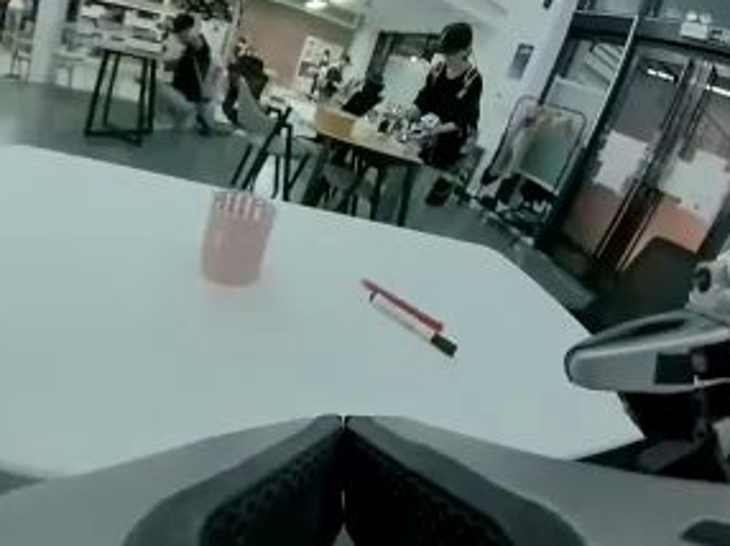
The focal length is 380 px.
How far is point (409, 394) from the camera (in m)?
0.412
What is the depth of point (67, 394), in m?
0.264
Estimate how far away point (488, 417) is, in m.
0.414
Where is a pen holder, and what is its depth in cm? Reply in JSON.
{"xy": [243, 218], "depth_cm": 45.0}
